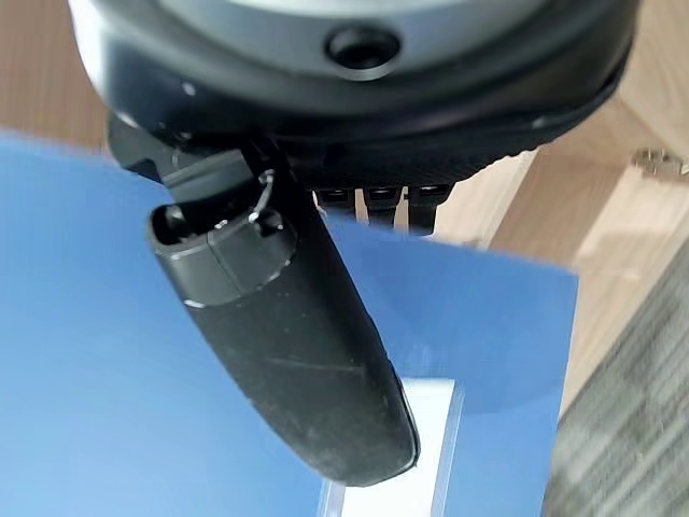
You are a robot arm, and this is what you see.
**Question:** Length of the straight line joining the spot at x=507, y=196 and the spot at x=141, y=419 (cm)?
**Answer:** 28.8cm

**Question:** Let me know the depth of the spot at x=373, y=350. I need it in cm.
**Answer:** 7.9cm

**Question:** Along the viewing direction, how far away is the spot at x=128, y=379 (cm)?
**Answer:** 13.0cm

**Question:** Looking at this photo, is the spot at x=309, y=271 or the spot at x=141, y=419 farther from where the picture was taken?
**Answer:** The spot at x=141, y=419

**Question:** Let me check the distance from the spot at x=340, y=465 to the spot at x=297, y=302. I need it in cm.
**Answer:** 5.7cm

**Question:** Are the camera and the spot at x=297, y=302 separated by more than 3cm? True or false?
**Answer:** True

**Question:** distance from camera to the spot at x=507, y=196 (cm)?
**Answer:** 27.1cm

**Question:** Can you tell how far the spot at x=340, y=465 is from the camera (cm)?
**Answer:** 9.2cm

